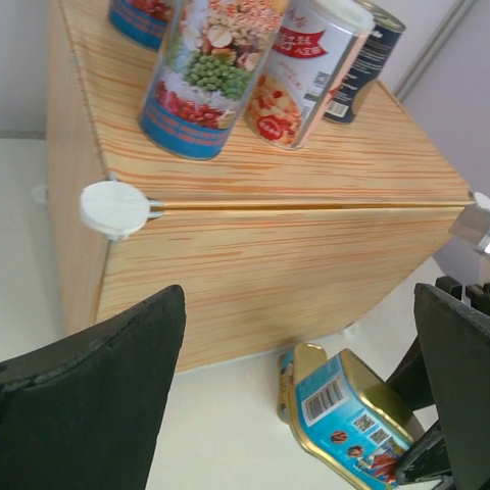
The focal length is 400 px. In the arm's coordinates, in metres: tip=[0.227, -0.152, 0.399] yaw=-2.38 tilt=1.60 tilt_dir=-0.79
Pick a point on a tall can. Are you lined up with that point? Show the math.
Tall can: pixel (217, 41)
Spot straight below the gripper: (138, 486)
Error right in the image ≈ -0.057 m (as if seen from straight overhead; perspective puts the point's pixel right of the landing spot)
Error up in the image ≈ 0.155 m
Image right, in the arm's axes = (cos(yaw), sin(yaw)) = (cos(-2.38), sin(-2.38)) = (-0.724, -0.690)
Image up, in the arm's axes = (-sin(yaw), cos(yaw)) = (0.690, -0.724)
Move = error right * image right + error up * image up = -0.057 * (-0.724, -0.690) + 0.155 * (0.690, -0.724) = (0.148, -0.073) m
New position = tip + move = (0.227, -0.152) + (0.148, -0.073) = (0.375, -0.225) m
Length of the move = sqrt(0.148^2 + (-0.073)^2) = 0.165 m
Lined up (within 0.02 m)? 0.165 >= 0.02, so no
